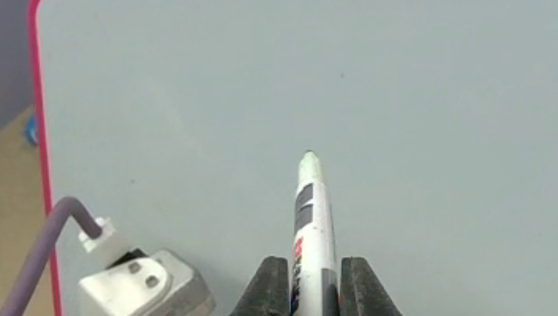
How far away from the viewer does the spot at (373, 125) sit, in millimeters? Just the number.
367
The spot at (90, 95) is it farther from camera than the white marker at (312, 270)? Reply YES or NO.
YES
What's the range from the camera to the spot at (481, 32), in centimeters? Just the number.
34.3
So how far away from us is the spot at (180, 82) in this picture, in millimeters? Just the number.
400
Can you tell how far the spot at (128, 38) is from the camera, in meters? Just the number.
0.410
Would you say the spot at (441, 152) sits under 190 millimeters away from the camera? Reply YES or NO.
NO
